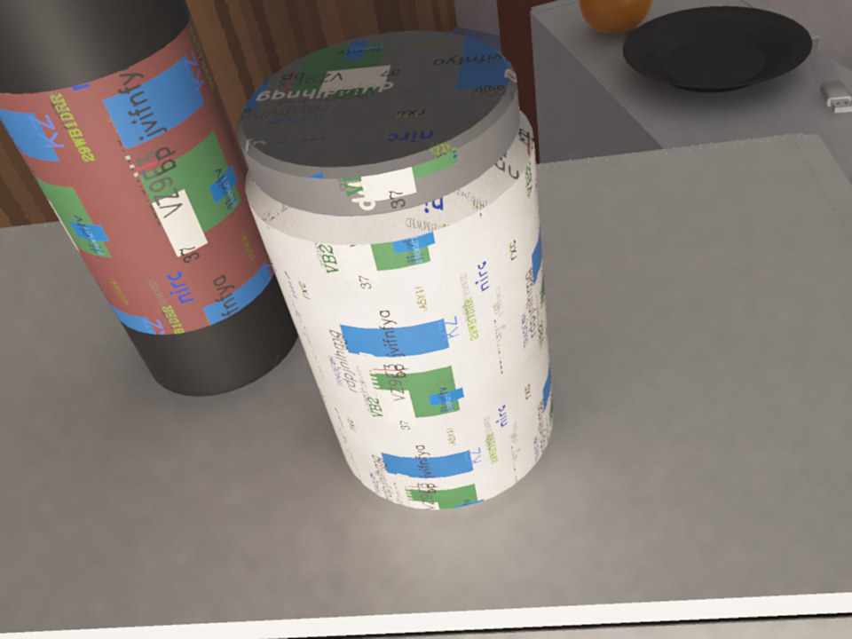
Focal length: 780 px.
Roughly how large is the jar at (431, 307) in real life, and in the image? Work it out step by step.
Actual size ≈ 16.2 cm
Endpoints: (352, 39), (488, 497)
Apparent size = sqrt((488 - 352)^2 + (497 - 39)^2) = 478 px
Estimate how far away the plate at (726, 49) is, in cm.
59.6
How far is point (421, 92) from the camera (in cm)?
21.2
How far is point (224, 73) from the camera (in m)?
3.274
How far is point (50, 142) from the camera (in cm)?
26.4
